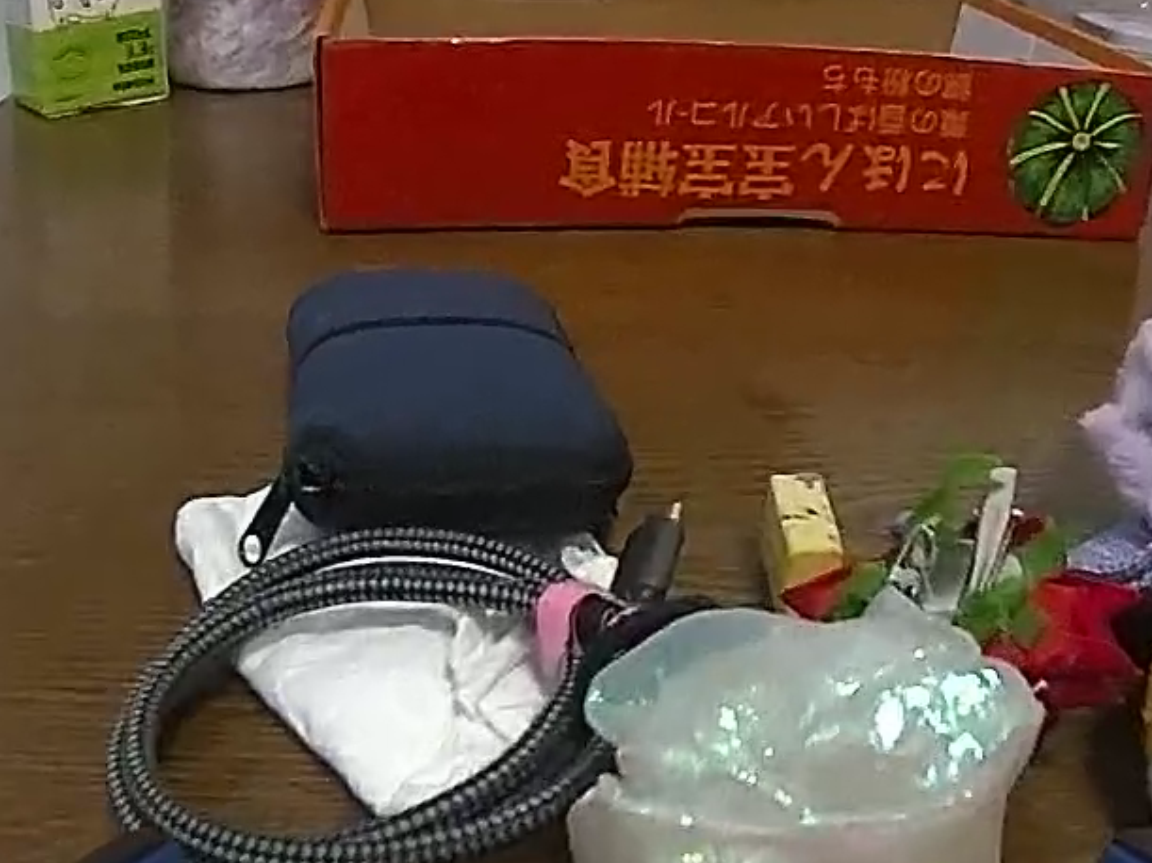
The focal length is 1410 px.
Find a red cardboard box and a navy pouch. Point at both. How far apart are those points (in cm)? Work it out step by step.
Red cardboard box: at (464, 104), depth ≈ 47.7 cm
Navy pouch: at (444, 402), depth ≈ 29.0 cm
Difference across the image ≈ 12.0 cm
Depth difference = 47.7 - 29.0 = 18.7 cm
Straight-line distance = √(difference across the image² + depth difference²) = √(12.0² + 18.7²) = 22.2 cm
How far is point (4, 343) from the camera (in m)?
0.398
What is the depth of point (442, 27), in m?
0.674
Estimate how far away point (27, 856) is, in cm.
21.1
